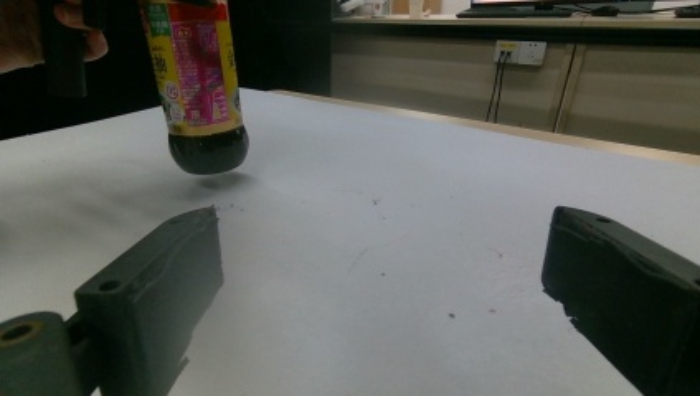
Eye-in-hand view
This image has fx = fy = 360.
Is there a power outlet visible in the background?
Yes, there is.
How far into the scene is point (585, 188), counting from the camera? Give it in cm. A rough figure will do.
30
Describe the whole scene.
Two dark gripper jaws reach in from the lower left and right over a white tabletop with a few small dark specks. At the upper left, a bottle of dark liquid with a yellow and pink label is held just above the table, and part of a hand shows near it. Behind the table are beige panels with a wall socket, and a counter with some items on it.
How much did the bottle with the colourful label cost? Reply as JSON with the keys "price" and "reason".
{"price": null, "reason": "The photo doesn't show what the bottle cost, so I can't tell."}
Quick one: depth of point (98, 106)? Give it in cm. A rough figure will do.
106
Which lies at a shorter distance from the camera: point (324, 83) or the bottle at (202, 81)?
bottle at (202, 81)
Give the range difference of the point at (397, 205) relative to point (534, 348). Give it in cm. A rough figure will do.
12
